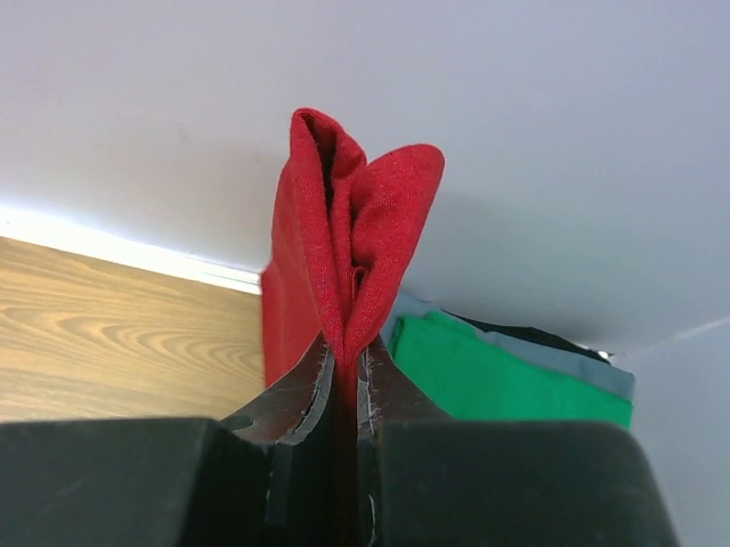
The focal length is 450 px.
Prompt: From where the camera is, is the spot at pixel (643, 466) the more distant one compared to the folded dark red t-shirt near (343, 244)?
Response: nope

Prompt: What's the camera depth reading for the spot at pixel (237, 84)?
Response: 223 millimeters

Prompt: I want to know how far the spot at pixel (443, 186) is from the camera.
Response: 273 millimeters

